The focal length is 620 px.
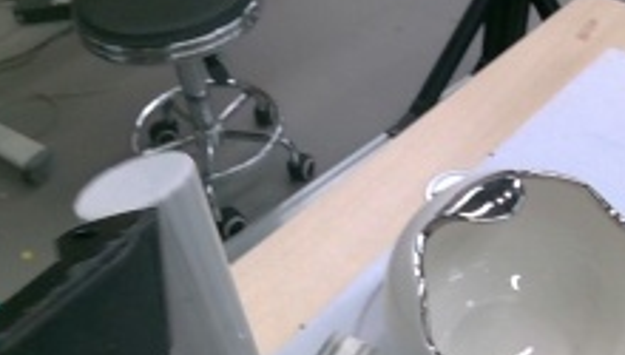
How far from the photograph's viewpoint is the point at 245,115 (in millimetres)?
1512

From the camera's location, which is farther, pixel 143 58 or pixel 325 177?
pixel 325 177

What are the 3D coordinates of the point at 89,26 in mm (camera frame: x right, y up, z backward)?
(-345, 235, -1027)

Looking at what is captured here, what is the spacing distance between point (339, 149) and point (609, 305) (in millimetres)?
1191

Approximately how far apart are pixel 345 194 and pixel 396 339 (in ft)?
0.66

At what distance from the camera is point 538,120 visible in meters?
0.48

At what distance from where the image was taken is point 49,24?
6.465 ft

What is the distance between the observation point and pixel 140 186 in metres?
0.09

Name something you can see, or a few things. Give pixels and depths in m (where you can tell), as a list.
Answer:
- cup [529, 302]: 0.335 m
- post [188, 276]

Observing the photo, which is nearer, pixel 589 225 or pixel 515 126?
pixel 589 225

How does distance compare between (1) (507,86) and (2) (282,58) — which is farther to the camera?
(2) (282,58)

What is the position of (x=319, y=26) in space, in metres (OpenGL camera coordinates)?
(0.028, 0.448, -1.878)

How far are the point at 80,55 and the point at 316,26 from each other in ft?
2.19

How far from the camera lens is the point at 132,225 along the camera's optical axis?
82 mm

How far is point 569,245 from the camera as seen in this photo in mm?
312

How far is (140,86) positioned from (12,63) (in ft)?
1.35

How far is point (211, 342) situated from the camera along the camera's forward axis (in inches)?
4.80

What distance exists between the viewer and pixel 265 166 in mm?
1424
